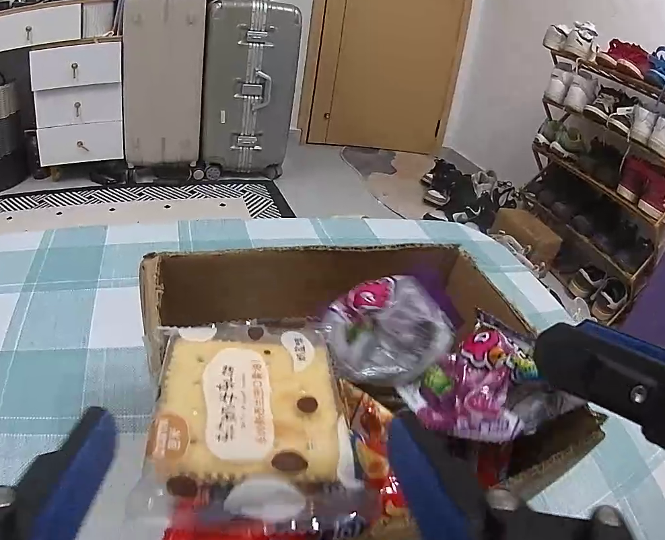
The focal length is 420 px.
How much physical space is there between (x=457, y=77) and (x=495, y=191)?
109.0 centimetres

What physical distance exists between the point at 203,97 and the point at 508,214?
138.9 cm

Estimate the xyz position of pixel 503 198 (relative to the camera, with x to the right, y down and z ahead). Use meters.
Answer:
(0.975, -0.408, 2.192)

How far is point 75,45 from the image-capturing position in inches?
46.45

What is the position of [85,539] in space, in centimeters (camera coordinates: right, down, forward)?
(-13.8, 15.9, 17.3)

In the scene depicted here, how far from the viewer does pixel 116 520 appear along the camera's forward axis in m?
0.19

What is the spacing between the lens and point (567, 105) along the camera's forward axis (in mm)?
1578

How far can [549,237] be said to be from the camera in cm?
169.0

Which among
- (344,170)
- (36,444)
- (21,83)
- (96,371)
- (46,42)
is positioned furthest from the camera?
(344,170)

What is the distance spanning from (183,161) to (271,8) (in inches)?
29.84

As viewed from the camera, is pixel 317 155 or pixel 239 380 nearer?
pixel 239 380

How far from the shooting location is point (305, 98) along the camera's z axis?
2396 millimetres

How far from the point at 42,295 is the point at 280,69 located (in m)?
1.50

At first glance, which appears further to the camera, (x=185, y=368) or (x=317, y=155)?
(x=317, y=155)

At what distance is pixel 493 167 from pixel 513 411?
2769mm

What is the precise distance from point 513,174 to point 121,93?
2245 millimetres

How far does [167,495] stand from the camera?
109 millimetres

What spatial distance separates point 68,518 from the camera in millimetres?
63

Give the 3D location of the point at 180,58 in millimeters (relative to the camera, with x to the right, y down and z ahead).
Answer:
(-545, -836, 1387)

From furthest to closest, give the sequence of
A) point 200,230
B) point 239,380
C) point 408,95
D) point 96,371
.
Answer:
point 408,95 → point 200,230 → point 96,371 → point 239,380

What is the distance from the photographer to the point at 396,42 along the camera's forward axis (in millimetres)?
2398

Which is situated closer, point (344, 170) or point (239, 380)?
point (239, 380)

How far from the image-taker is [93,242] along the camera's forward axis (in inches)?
16.33
